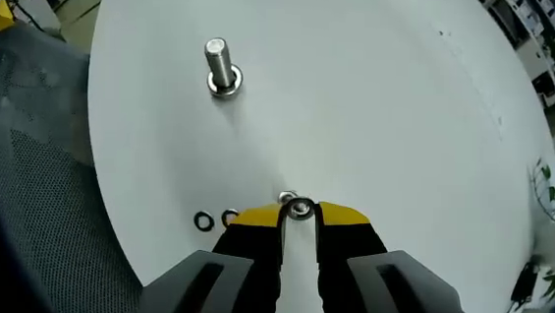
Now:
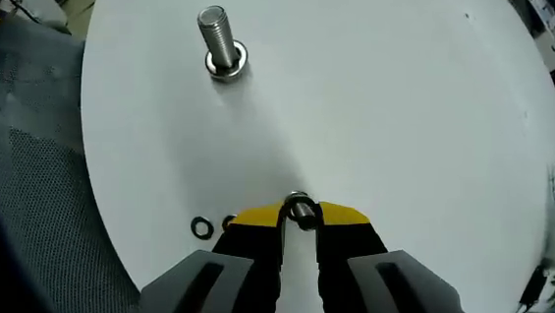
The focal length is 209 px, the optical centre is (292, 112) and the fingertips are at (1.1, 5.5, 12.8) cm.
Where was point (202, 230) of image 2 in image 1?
[204, 223]
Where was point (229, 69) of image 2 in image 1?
[226, 88]
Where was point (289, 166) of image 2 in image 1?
[278, 171]
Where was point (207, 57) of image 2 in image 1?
[208, 77]
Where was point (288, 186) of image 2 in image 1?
[278, 188]
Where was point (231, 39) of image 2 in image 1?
[229, 64]
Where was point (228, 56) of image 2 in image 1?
[227, 78]
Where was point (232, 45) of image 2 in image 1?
[230, 69]
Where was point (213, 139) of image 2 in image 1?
[213, 147]
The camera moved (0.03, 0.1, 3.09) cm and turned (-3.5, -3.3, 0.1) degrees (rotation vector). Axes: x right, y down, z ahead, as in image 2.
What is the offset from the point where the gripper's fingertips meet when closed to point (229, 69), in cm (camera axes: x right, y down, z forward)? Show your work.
Match in image 1: (226, 88)
Lens distortion: too large to triangulate
Estimated depth ≈ 15.7 cm
Right of the camera ≈ -5.0 cm
Down from the camera ≈ -3.4 cm
Offset = (right, down, depth) - fingertips = (-5.0, -3.4, 15.7) - (1.1, 5.5, 12.8) = (-6.1, -8.9, 2.9) cm
If I closed now, would that point be between the fingertips? no
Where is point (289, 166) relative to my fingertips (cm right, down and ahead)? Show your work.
Match in image 1: (278, 171)
Lens distortion: small
With the camera's turn undone = (278, 171) rotated by (3.5, 3.3, -0.1) degrees = (290, 157)
Shift in y = 157 - 166 = -9 px, too small to triangulate
Estimated depth ≈ 15.2 cm
Right of the camera = (x - centre x) × depth / focal length = (289 - 292) × 15.2 / 209 = -0.2 cm
Down from the camera = (y - centre y) × depth / focal length = (166 - 112) × 15.2 / 209 = 3.9 cm
Offset = (right, down, depth) - fingertips = (-0.2, 3.9, 15.2) - (1.1, 5.5, 12.8) = (-1.3, -1.6, 2.4) cm
If I closed now, would that point be between the fingertips? no
